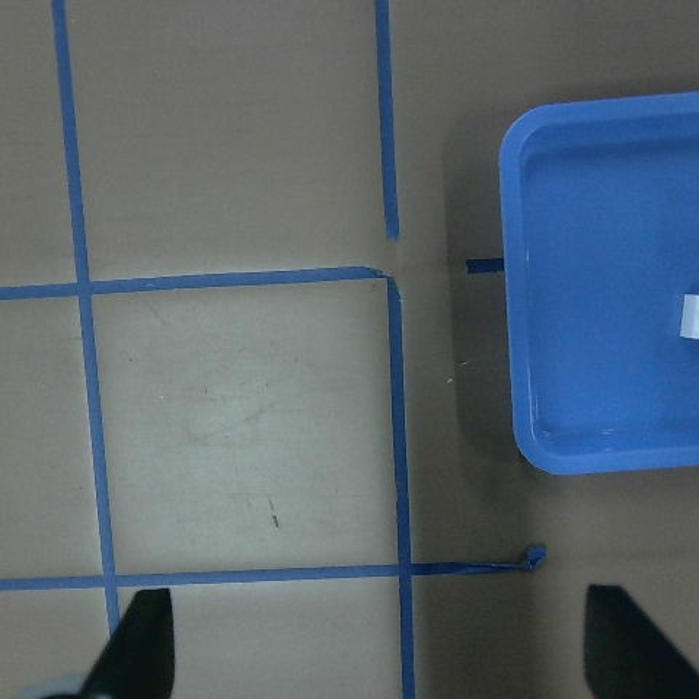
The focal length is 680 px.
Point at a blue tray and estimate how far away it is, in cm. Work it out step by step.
Location: (641, 203)
Edge pixels: (644, 97), (663, 465)
Apparent size = sqrt((663 - 644)^2 + (465 - 97)^2) = 368 px
True size: about 26.5 cm
Depth = focal length * true size / apparent size = 680 * 26.5 / 368 = 49.0 cm
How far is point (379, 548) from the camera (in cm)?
54.2
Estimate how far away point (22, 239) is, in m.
0.52
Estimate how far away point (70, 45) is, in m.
0.51
